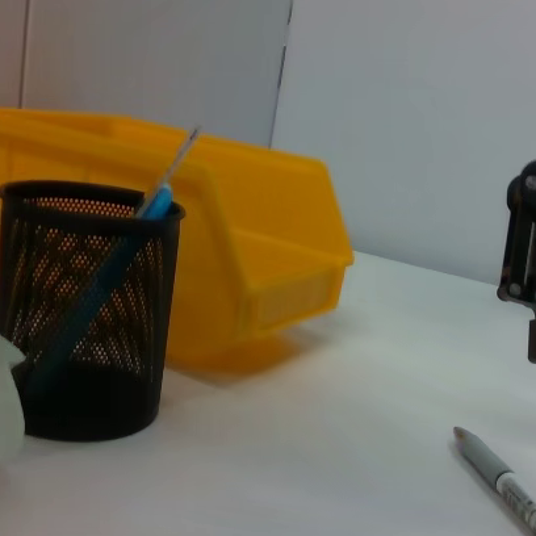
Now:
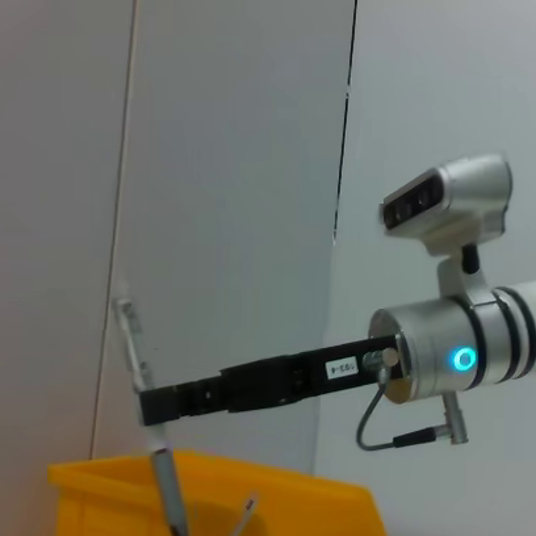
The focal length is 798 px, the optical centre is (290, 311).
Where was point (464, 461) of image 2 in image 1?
[424, 168]
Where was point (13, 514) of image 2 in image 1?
out of view
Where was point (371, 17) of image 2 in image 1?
out of view
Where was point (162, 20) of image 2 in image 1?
out of view
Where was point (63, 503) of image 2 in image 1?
out of view
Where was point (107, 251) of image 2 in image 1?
out of view
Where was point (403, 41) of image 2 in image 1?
out of view
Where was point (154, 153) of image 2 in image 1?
out of view
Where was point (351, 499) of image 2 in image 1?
[307, 172]
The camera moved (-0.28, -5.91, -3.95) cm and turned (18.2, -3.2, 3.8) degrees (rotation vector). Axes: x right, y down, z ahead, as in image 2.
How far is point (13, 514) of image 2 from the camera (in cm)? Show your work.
In image 1: out of view, so can't triangulate
Depth by eye ≈ 56.6 cm
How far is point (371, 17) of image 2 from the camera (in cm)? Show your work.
In image 1: out of view, so can't triangulate
Depth by eye ≈ 98.9 cm
